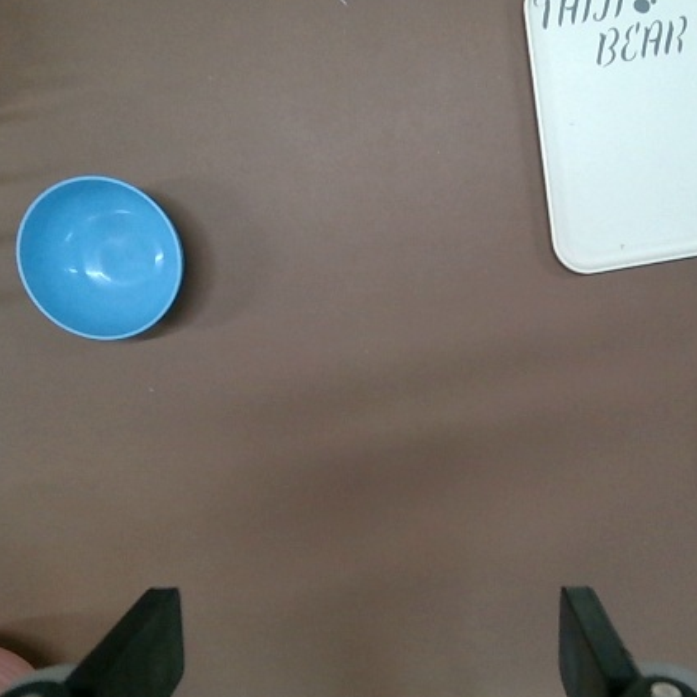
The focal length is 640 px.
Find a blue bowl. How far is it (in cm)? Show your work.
Location: (98, 248)
Edge pixels: (44, 313), (155, 202)
Apparent span = sqrt((155 - 44)**2 + (313 - 202)**2) = 157 px
Physical span ~ 13.5 cm
Distance = focal length * physical span / apparent span = 640 * 13.5 / 157 = 55.0 cm
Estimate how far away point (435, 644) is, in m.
0.665
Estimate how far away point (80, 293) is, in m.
0.563
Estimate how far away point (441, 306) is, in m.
0.599
